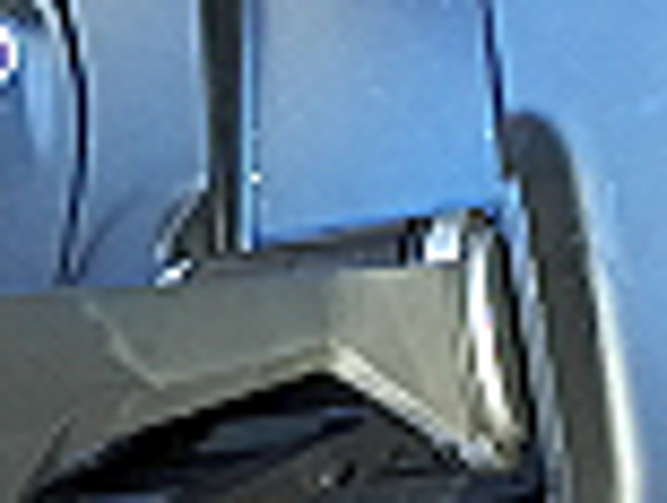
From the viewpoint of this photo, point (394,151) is 484 millimeters away.
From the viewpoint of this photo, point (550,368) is 395 millimeters away.
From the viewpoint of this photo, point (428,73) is 484 millimeters away.
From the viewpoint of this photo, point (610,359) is 385 millimeters away.
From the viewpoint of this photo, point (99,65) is 559 millimeters away.
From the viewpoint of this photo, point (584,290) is 393 millimeters away.
